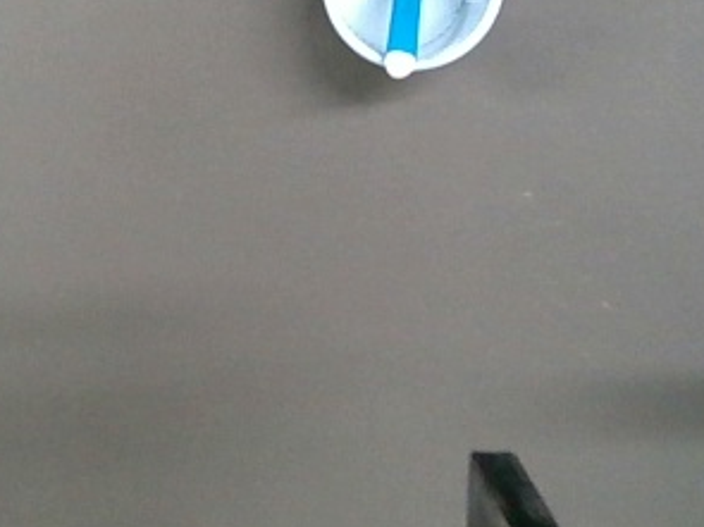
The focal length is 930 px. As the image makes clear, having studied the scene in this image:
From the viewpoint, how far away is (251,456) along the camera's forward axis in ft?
2.086

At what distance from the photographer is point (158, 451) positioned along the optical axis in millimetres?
634

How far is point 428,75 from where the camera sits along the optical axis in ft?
1.863

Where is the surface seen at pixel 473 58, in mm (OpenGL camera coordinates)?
(73, 126, -565)

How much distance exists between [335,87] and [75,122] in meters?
0.167

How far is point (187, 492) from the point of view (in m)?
0.643

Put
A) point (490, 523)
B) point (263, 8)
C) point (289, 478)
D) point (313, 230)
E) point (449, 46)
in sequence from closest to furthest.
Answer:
point (490, 523), point (449, 46), point (263, 8), point (313, 230), point (289, 478)

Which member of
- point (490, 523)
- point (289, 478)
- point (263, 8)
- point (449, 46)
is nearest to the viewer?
point (490, 523)

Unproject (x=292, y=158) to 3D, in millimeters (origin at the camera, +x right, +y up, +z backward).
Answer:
(-38, 67, -580)

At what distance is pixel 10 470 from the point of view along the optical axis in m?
0.637

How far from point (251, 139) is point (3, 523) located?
32.7cm

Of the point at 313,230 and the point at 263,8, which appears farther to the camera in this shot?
the point at 313,230

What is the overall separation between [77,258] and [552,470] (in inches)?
13.45

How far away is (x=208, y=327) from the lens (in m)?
0.610

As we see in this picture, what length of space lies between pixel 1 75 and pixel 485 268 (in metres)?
0.332

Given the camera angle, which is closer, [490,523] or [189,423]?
[490,523]

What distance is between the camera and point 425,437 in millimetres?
634

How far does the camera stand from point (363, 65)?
0.565 m

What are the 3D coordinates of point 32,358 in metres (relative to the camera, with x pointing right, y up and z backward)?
(-0.216, -0.065, -0.614)

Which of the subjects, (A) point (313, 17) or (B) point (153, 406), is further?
(B) point (153, 406)

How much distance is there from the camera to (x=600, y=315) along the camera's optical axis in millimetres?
613

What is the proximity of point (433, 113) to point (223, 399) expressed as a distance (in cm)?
23.4

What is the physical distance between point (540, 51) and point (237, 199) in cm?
20.8
